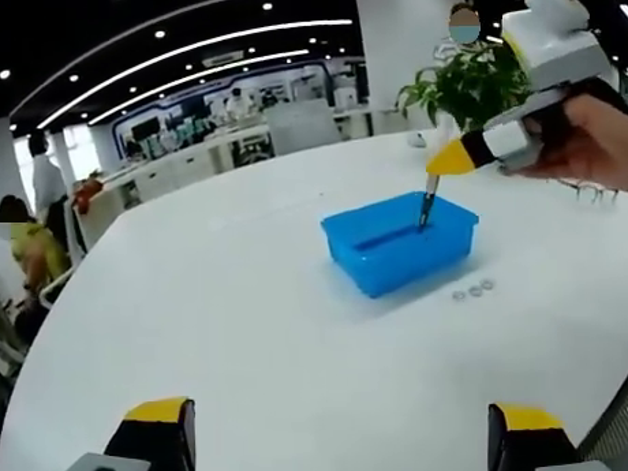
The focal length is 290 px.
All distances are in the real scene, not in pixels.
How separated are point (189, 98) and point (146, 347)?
17.773ft

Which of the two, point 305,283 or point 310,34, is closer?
point 305,283

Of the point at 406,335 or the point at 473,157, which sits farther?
the point at 406,335

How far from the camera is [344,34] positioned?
452.0 cm

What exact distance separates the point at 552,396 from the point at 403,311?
0.554 feet

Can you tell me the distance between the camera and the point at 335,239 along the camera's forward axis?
327 mm

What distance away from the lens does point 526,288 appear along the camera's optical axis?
0.830 ft

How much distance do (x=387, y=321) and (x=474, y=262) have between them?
0.479 ft

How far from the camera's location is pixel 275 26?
375.4 centimetres

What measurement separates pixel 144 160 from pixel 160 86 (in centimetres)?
142.5

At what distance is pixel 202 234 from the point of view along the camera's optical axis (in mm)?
556

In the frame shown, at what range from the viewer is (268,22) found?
3668 mm

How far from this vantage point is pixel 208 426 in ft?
0.63

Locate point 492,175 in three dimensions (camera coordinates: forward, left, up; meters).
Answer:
(0.578, -0.414, 0.153)

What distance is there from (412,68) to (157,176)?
2.82m

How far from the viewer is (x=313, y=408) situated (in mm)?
196

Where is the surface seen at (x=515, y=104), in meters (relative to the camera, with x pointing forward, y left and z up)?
(0.520, -0.470, 0.336)

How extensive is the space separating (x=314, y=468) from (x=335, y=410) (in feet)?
0.17

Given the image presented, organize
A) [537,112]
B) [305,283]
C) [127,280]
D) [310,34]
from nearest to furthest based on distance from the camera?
[537,112], [305,283], [127,280], [310,34]

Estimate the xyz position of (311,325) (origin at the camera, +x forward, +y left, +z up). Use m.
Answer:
(0.280, 0.003, -0.090)

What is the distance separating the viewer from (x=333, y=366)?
230mm

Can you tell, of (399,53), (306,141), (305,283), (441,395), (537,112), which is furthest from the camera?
(399,53)

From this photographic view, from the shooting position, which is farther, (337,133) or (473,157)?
(337,133)
